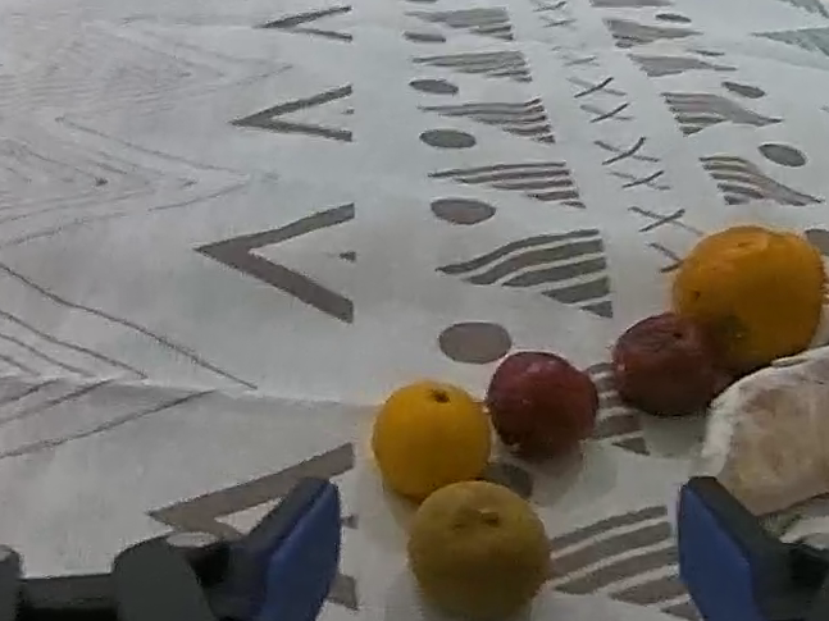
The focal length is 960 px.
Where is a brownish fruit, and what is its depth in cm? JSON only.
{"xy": [541, 401], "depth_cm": 20.9}
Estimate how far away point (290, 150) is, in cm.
30.1
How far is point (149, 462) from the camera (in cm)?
19.4
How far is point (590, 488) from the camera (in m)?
0.21
